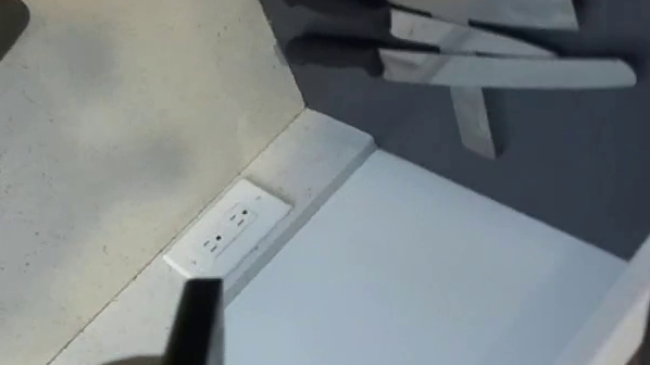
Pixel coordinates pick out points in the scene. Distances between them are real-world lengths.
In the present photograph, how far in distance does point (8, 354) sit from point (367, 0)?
1.483 ft

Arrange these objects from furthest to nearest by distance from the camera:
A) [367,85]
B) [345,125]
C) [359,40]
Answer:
[345,125] > [367,85] > [359,40]

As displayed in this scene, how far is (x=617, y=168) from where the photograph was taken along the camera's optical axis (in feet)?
1.938

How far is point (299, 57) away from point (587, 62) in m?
0.318

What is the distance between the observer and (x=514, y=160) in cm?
67.6

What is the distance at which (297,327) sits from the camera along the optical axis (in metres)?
0.722

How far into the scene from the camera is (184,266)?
30.82 inches

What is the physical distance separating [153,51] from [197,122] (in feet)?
0.302

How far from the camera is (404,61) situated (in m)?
0.659

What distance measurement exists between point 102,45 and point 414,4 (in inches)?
10.42

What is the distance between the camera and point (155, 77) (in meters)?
0.725

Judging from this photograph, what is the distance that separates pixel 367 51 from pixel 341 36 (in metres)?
0.041

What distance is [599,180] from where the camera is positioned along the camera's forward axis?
61.6 cm

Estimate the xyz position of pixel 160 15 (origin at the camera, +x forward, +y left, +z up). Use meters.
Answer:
(0.704, 0.146, 0.147)

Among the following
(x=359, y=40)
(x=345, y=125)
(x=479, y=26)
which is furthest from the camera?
(x=345, y=125)

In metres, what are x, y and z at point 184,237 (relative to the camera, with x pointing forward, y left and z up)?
(0.805, 0.144, -0.056)

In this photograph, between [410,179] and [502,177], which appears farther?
[410,179]

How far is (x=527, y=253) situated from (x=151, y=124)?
0.360m

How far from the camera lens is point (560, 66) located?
1.776 ft

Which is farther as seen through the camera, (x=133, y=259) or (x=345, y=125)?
(x=345, y=125)

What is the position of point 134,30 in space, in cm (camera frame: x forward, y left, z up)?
(69.0, 16.5, 13.1)

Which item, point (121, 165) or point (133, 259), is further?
point (133, 259)

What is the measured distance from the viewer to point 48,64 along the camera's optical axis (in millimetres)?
643
